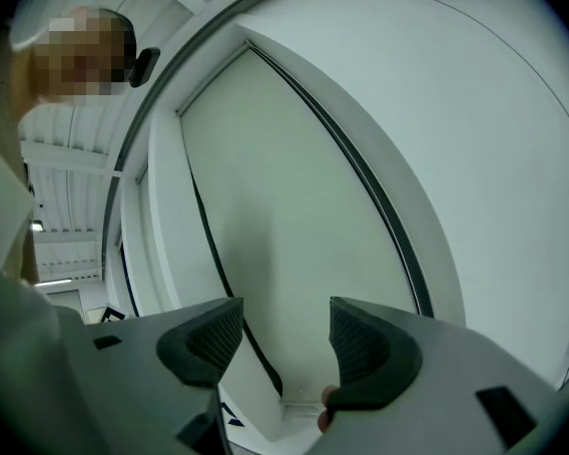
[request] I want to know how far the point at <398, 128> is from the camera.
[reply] It's 0.209 meters away.
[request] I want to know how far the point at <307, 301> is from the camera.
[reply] It's 0.556 meters away.
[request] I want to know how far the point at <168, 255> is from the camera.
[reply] It's 0.534 meters away.
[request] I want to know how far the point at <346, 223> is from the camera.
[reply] It's 0.495 meters away.
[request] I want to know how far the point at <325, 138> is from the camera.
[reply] It's 0.511 meters away.
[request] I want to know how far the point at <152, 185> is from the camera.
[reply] It's 0.604 meters away.
